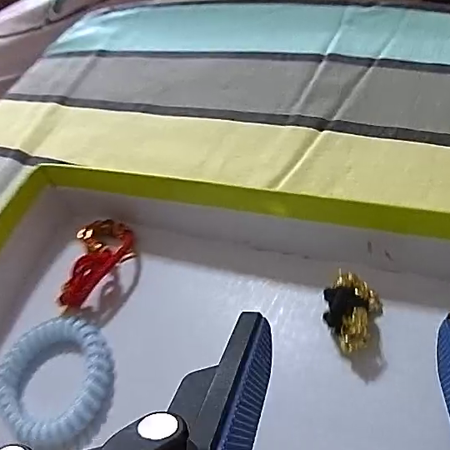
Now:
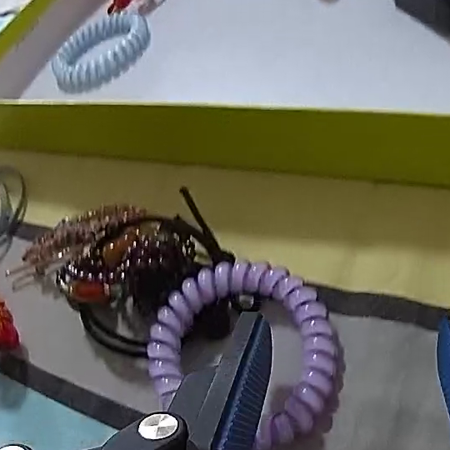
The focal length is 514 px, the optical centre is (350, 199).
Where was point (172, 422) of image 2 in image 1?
on the gripper
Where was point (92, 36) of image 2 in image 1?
[44, 343]
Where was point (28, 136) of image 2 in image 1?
out of view
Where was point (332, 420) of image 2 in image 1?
out of view
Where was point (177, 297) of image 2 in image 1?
out of view
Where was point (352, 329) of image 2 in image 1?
out of view
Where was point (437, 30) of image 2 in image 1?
out of view
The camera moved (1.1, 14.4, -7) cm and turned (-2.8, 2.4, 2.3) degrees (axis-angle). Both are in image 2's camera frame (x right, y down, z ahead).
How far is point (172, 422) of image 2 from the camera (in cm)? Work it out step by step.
Match in image 1: it moves with the camera, so can't triangulate
Depth by eye: about 7.7 cm
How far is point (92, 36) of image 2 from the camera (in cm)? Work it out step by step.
Match in image 1: (44, 343)
Lens distortion: too large to triangulate
Depth by eye: about 24.4 cm
